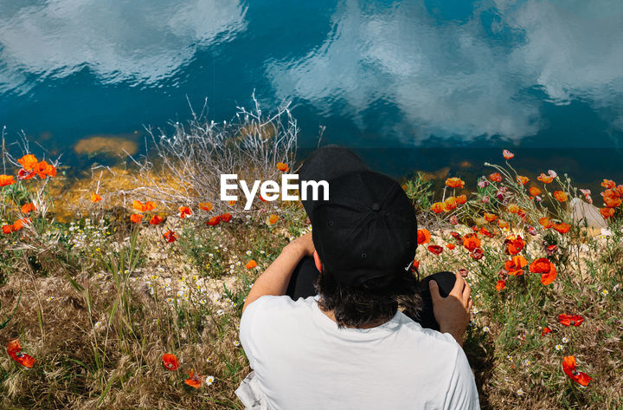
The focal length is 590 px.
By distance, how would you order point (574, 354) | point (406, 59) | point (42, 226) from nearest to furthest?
point (574, 354)
point (42, 226)
point (406, 59)

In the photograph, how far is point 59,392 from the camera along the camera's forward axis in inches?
109

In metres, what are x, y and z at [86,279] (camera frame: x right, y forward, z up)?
(-1.20, 3.30, -0.40)

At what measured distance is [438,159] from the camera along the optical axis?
6.85m

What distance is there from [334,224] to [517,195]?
9.00 feet

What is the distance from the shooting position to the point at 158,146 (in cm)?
735

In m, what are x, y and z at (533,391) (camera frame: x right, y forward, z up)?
(1.02, 2.64, -0.85)

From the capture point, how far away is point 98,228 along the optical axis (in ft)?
13.8

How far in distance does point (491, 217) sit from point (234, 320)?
5.04ft

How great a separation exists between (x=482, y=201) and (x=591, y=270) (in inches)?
34.4

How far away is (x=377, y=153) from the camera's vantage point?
23.3 feet

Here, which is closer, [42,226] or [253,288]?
[253,288]

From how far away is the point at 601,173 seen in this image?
6707 millimetres

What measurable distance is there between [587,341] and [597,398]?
0.88 ft

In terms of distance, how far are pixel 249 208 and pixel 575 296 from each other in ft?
9.01

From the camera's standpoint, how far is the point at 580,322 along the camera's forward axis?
8.65 ft

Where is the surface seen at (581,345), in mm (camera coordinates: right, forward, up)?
(1257, 2671, -652)

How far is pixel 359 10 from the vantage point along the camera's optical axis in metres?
10.1

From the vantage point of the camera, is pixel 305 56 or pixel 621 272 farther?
pixel 305 56

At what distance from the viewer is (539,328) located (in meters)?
2.80

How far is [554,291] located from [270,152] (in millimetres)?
3955

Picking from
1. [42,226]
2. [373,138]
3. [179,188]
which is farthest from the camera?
[373,138]

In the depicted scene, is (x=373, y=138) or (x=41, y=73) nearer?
(x=373, y=138)
